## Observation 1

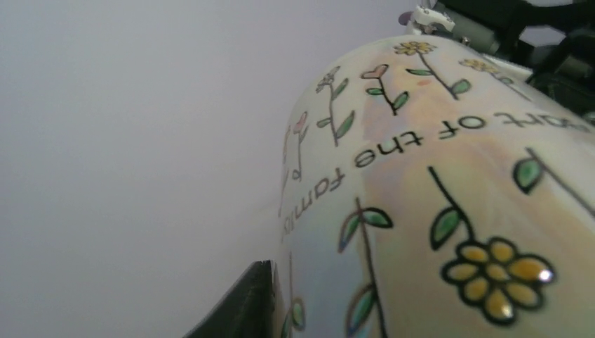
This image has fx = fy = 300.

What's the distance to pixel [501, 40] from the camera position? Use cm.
19.6 cm from the camera.

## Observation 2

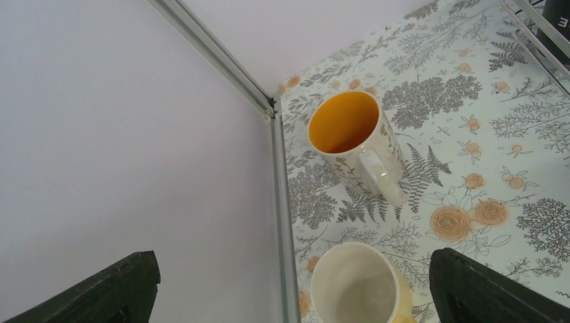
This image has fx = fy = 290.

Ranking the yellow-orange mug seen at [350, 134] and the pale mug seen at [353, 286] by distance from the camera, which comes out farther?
The yellow-orange mug, by depth.

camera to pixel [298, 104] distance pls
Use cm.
Approximately 55.8 cm.

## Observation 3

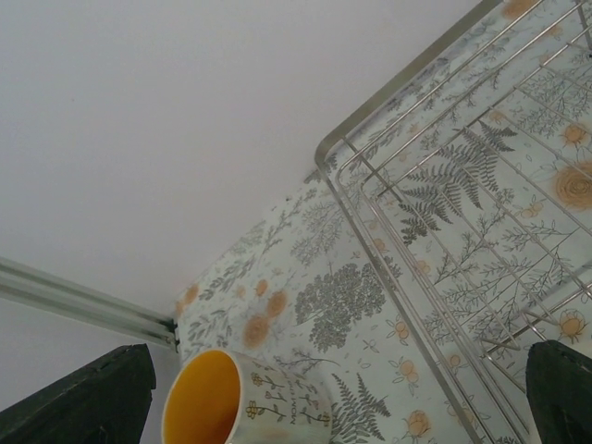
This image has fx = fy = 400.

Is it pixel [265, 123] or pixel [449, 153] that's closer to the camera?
Pixel [449, 153] is the nearer one.

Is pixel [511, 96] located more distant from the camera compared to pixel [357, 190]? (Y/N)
N

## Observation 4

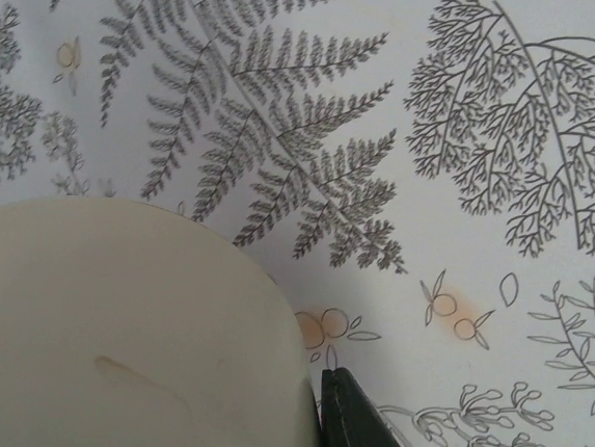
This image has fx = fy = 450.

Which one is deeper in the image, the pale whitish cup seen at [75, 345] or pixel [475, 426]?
pixel [475, 426]

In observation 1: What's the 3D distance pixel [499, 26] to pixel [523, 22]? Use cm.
It comes to 1.3 cm.

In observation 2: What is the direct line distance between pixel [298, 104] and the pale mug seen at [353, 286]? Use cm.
Close to 34.4 cm.

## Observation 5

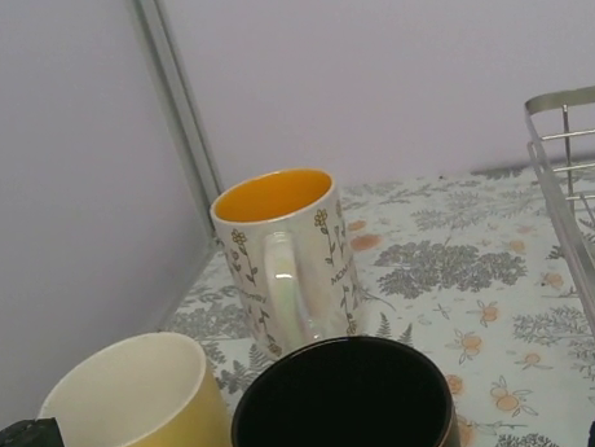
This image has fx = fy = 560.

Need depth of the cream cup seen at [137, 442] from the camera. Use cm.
Roughly 22.5 cm from the viewpoint.

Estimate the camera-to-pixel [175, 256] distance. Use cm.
I'd estimate 62.3 cm.

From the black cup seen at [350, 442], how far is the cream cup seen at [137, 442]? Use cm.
It comes to 9.2 cm.

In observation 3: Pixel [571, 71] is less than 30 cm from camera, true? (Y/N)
N

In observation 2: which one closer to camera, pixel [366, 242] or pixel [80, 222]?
It's pixel [80, 222].

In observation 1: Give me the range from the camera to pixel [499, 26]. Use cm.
About 19.4 cm.

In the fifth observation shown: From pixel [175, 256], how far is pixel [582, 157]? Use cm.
Around 45.3 cm, point to point.

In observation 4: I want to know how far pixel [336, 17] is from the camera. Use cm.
About 12.3 cm.

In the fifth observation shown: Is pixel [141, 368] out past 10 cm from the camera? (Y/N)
Y

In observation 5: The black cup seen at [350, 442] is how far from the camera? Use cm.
Depth: 24.7 cm.

